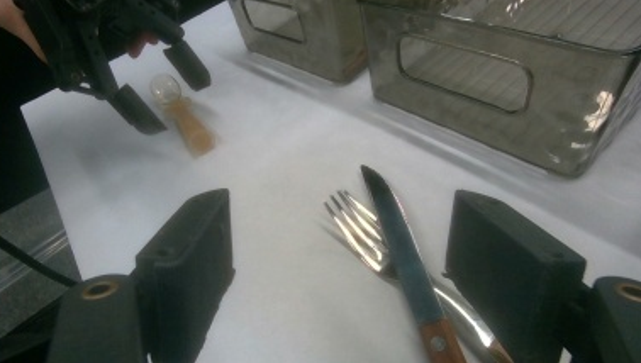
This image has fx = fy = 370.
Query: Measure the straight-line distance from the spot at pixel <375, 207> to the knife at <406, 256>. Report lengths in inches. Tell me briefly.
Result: It's about 1.4 inches.
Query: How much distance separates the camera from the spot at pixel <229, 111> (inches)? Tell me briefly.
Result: Close to 12.6 inches.
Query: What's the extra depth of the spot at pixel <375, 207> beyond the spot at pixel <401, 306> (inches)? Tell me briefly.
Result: The gap is 1.3 inches.
